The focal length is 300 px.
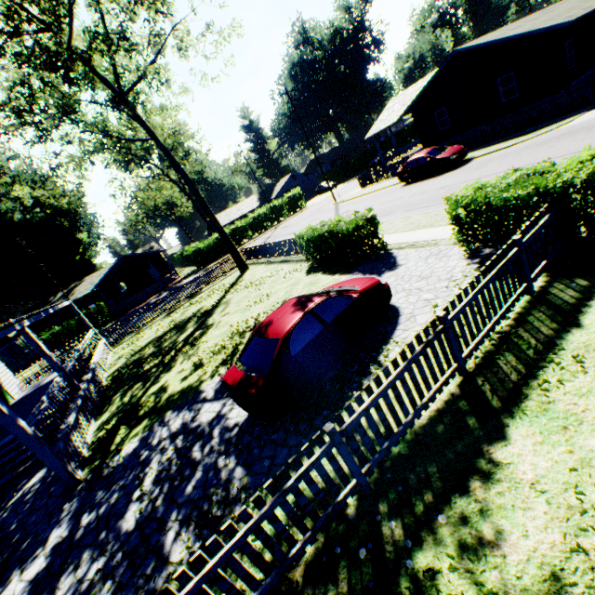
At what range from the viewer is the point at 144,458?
7.53m

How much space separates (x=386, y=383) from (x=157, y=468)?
5955 mm

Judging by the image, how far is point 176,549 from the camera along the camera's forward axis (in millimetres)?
4824

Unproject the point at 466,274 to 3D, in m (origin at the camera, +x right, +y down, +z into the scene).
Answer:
(4.43, -0.60, 7.80)

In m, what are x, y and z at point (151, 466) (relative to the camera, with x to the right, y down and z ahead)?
(-3.51, 4.04, 7.12)

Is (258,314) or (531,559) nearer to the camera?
(531,559)

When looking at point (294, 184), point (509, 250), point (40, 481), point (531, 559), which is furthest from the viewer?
point (294, 184)

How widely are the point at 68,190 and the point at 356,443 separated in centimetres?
8004

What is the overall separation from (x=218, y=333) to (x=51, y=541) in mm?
8082

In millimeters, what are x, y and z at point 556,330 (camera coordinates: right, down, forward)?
(4348, 554, 4996)

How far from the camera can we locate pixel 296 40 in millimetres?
65812

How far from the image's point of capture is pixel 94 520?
6.41m

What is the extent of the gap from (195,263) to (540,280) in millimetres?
39280

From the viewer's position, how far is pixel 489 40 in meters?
20.1

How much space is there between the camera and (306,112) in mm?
66125

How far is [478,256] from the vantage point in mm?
8336

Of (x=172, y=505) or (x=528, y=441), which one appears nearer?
(x=528, y=441)

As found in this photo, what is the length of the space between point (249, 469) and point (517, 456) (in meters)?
4.27

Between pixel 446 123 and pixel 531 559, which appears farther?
pixel 446 123

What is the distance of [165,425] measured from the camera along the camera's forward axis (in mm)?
8508

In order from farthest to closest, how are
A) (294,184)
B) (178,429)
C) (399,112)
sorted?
1. (294,184)
2. (399,112)
3. (178,429)

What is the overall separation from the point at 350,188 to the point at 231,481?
1567 inches

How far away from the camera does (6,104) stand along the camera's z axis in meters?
15.5
